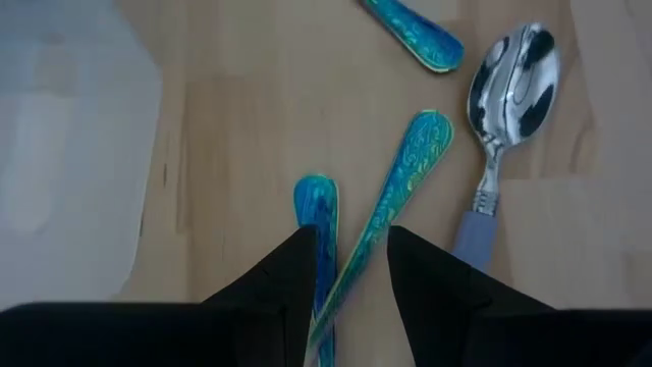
Question: Fill the blank with right or left so the sentence is correct for the camera view: 'The gripper is not to the ___ of the grey-blue handle at pixel (476, 232).'
Answer: Right

Question: Compared with the spot now at the image centre, does the embossed teal handle at pixel (429, 134) slip out of the picture earlier or later when the camera turns left?
Answer: Earlier

Question: To keep the embossed teal handle at pixel (429, 134) in view, which half of the photo should you cover, the right or left?
Answer: Left

